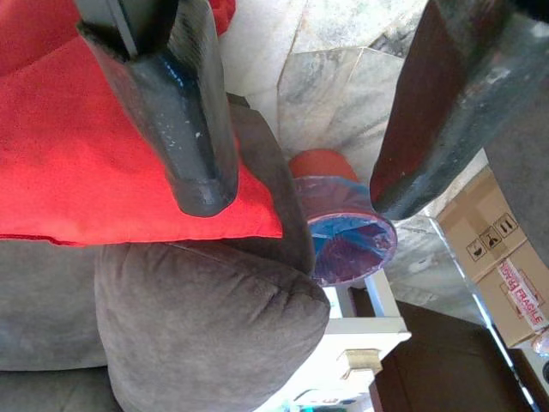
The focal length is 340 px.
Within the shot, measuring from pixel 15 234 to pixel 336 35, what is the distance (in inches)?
24.82

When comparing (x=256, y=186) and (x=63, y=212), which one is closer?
(x=63, y=212)

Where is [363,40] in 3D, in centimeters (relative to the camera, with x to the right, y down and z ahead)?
(17.4, -34.1, 67.3)

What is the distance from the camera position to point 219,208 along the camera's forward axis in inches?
3.70

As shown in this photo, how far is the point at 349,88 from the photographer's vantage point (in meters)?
0.750

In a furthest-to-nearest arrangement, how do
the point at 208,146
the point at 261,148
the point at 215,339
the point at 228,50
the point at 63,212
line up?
the point at 228,50 → the point at 261,148 → the point at 215,339 → the point at 63,212 → the point at 208,146

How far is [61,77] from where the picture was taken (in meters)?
0.281

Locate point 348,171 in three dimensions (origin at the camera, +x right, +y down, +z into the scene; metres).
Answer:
(0.171, -0.093, 0.804)

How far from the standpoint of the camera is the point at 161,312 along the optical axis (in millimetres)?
323

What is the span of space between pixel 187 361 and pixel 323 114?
62.1 cm

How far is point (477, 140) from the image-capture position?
0.203 ft

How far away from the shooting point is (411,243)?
1.183 m

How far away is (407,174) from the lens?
0.079 m

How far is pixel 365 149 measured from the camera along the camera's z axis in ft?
2.877

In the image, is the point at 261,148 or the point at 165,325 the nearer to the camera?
the point at 165,325

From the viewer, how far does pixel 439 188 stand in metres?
0.078

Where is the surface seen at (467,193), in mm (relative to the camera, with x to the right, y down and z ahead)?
(553, -48, 974)

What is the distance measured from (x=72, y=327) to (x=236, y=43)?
1.917 feet

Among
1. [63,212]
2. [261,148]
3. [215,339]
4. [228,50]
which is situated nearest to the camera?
[63,212]

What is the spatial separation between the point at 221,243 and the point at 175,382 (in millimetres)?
179

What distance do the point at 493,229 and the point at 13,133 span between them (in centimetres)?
100.6

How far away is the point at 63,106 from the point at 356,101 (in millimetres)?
639

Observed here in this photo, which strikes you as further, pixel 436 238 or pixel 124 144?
pixel 436 238
